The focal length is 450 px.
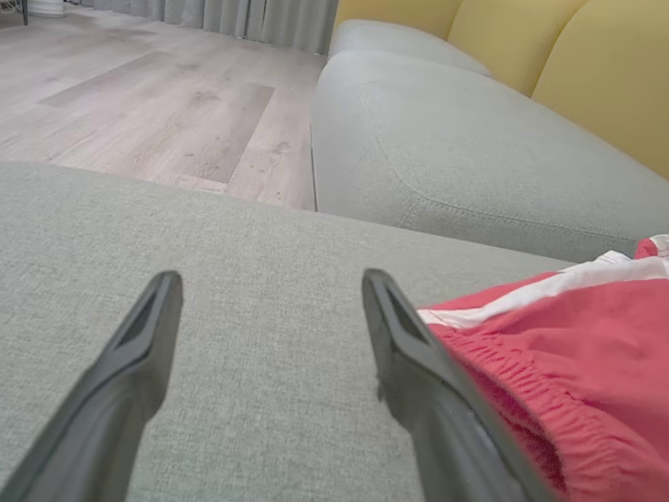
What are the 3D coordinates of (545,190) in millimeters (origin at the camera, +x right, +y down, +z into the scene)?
(265, -77, 614)

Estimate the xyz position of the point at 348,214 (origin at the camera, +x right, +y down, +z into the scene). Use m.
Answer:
(0.020, -0.055, 0.684)

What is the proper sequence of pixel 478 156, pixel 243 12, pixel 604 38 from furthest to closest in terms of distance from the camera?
pixel 243 12 → pixel 604 38 → pixel 478 156

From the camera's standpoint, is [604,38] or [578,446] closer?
[578,446]

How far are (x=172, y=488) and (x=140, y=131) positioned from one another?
141.7 centimetres

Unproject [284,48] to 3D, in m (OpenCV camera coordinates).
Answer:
(-0.365, -1.464, 3.233)

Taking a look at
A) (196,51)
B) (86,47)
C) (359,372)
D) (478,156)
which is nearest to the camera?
(359,372)

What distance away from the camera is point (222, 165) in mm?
1287

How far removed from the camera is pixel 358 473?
171 millimetres

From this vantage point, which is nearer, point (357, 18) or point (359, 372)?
point (359, 372)

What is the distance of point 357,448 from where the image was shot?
18.0 centimetres

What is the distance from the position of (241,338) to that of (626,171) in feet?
2.494

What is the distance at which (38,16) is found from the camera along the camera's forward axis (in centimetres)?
249.5

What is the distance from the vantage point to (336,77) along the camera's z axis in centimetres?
120.1

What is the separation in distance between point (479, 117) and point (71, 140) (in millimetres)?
1062

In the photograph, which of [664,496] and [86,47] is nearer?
[664,496]

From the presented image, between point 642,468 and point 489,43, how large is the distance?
6.814 ft

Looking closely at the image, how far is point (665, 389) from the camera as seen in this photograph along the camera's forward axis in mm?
204

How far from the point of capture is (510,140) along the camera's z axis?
0.728 m

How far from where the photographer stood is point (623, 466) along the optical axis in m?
0.150

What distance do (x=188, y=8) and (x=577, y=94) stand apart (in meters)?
2.900

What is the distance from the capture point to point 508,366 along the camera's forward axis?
17.5cm

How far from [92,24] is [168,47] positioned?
620 millimetres
